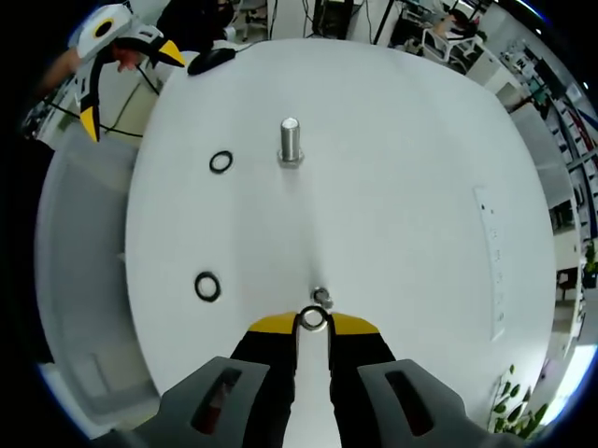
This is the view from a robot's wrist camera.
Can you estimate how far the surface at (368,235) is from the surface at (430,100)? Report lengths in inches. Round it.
~14 inches

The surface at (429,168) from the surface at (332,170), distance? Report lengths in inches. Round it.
~6 inches

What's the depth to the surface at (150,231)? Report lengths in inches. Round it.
~8 inches

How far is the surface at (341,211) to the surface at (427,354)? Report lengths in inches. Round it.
~9 inches

